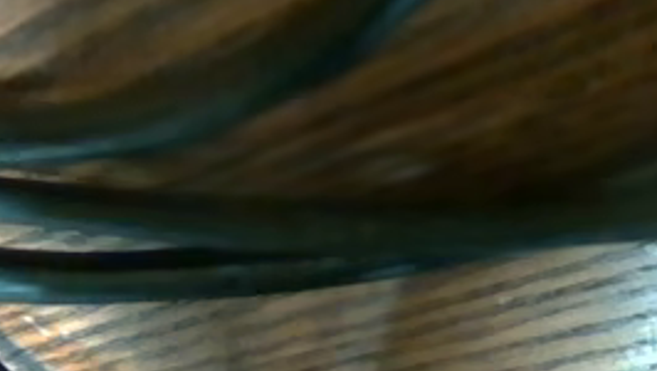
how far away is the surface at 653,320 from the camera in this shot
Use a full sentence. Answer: In this image, the depth of the surface at 653,320 is roughly 70 millimetres.
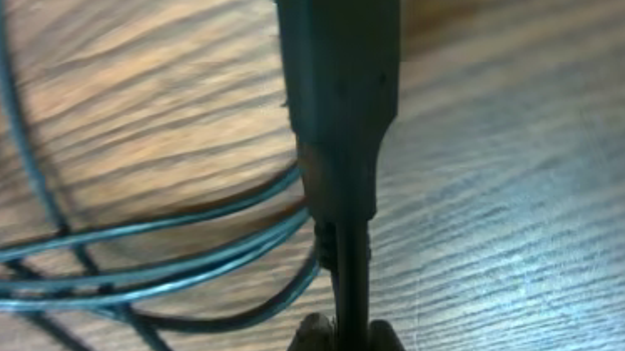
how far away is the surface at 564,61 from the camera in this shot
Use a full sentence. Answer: In this image, the depth of the surface at 564,61 is roughly 118 millimetres.
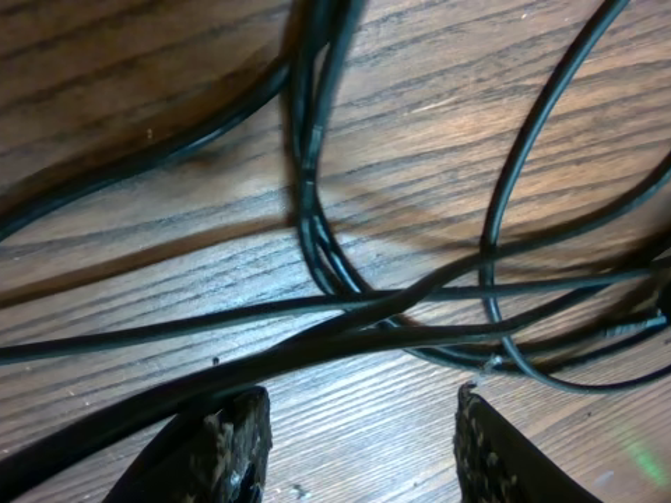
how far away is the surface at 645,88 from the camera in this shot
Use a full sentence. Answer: In this image, the depth of the surface at 645,88 is roughly 128 millimetres.
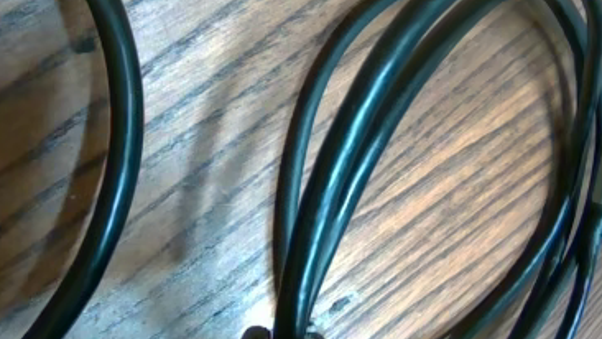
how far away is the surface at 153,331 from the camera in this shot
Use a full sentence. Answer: In this image, the depth of the surface at 153,331 is roughly 110 millimetres.
